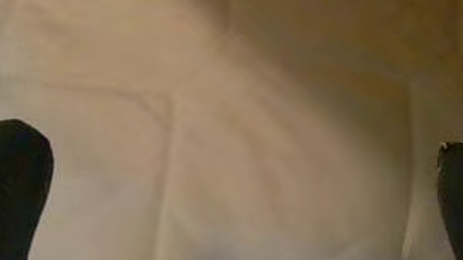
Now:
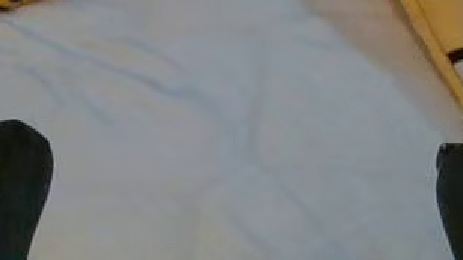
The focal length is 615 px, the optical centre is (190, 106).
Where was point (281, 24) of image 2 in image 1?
out of view
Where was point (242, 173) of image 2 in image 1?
out of view
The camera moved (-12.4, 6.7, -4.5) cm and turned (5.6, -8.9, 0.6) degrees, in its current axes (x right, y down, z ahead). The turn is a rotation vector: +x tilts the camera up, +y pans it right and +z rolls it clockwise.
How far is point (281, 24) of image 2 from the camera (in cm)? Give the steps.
Same point in image 1: out of view, so can't triangulate
Depth: about 35.5 cm
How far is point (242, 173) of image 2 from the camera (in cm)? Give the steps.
Same point in image 1: out of view, so can't triangulate
Depth: about 30.2 cm
